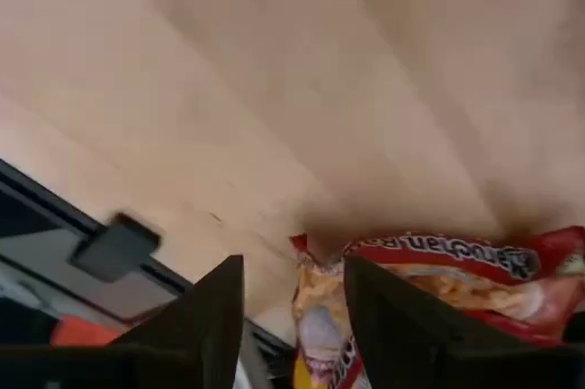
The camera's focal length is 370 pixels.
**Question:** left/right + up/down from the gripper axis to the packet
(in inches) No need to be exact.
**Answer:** 3 to the right; 1 down

